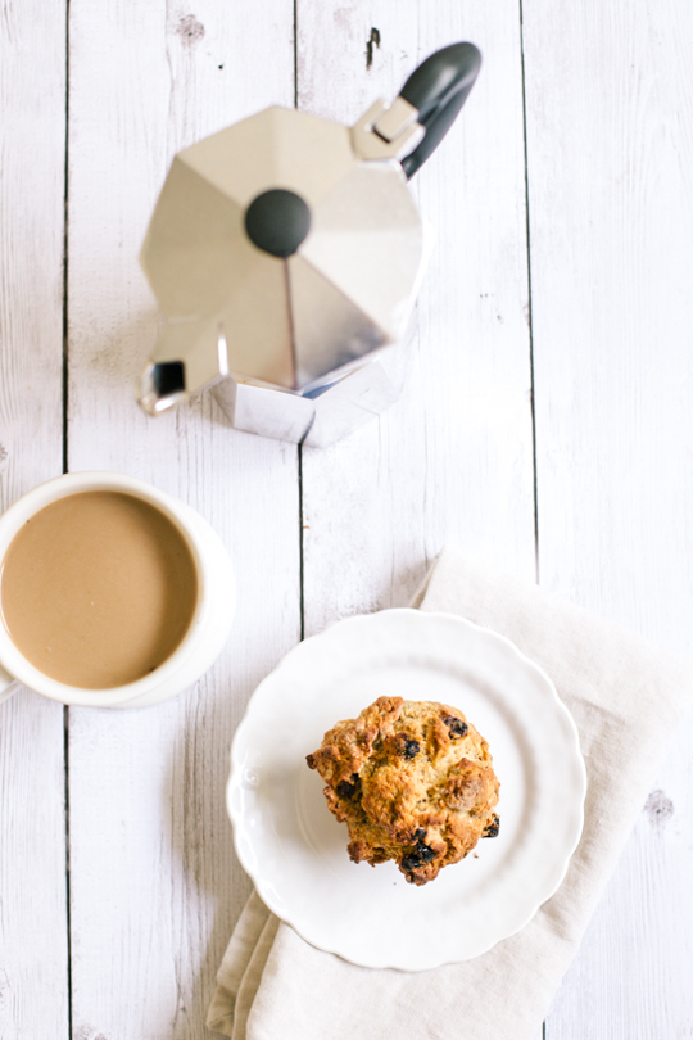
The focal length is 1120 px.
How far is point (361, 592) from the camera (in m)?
0.57
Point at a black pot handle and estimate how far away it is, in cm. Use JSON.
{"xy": [439, 95], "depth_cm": 40.5}
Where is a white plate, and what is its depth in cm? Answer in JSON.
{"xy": [320, 841], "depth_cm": 52.7}
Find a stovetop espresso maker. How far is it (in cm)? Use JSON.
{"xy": [297, 260], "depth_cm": 40.2}
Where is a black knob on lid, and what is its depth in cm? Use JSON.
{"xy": [277, 221], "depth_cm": 39.6}
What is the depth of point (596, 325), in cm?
58.7
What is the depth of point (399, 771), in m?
0.47
